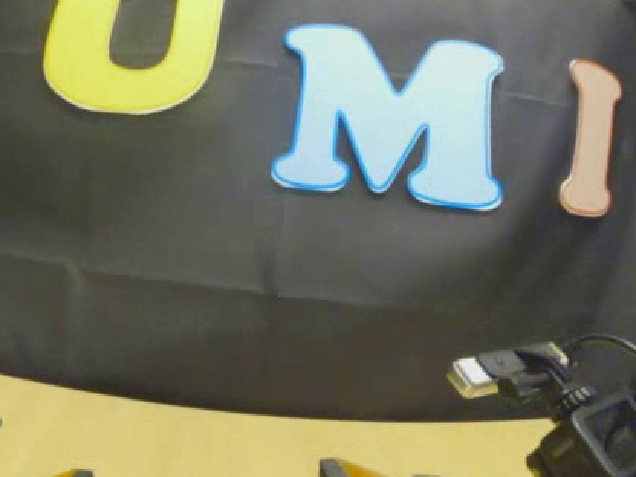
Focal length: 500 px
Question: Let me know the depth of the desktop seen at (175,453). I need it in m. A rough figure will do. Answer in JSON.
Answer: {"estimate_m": 0.60}

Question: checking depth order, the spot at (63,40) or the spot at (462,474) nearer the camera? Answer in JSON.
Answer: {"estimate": "spot at (462,474)"}

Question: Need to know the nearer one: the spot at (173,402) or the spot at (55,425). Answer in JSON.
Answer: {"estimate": "spot at (55,425)"}

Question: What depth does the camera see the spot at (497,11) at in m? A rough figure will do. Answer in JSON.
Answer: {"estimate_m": 0.88}

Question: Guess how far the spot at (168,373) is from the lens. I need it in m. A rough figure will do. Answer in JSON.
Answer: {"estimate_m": 0.81}

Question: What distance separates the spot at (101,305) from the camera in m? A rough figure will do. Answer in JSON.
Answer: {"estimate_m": 0.78}

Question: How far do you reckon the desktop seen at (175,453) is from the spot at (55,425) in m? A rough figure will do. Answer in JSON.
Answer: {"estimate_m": 0.18}

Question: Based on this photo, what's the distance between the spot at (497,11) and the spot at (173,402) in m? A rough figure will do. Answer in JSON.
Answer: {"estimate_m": 1.09}

